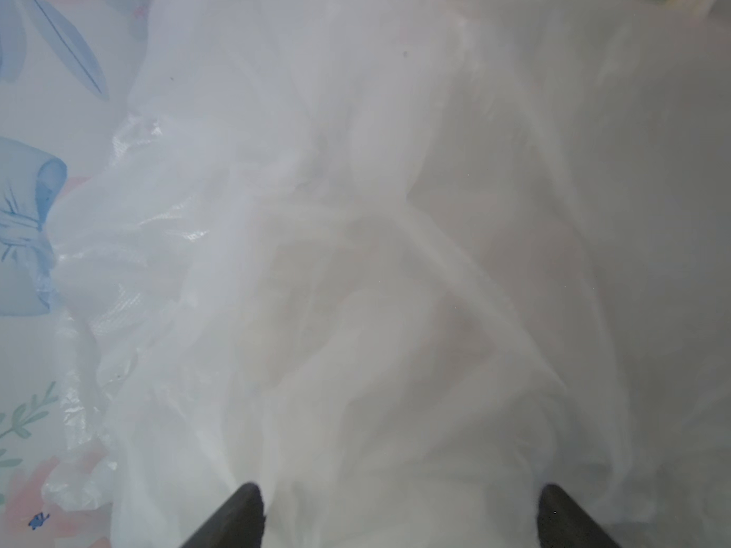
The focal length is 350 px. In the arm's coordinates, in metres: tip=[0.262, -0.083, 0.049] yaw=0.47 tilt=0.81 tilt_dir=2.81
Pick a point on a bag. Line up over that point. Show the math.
Bag: pixel (481, 237)
Going straight down, the gripper lands at: (468, 455)
Error right in the image ≈ 0.007 m
Error up in the image ≈ 0.072 m
Image right, in the arm's axes = (cos(yaw), sin(yaw)) = (cos(0.47), sin(0.47)) = (0.892, 0.453)
Image up, in the arm's axes = (-sin(yaw), cos(yaw)) = (-0.453, 0.892)
Move = error right × image right + error up × image up = 0.007 × (0.892, 0.453) + 0.072 × (-0.453, 0.892) = (-0.026, 0.067) m
Target = tip + move = (0.262, -0.083) + (-0.026, 0.067) = (0.236, -0.016) m
Distance to move = √((-0.026)² + 0.067²) = 0.072 m
Lined up to begin with (within 0.02 m)? 0.072 ≥ 0.02, so no
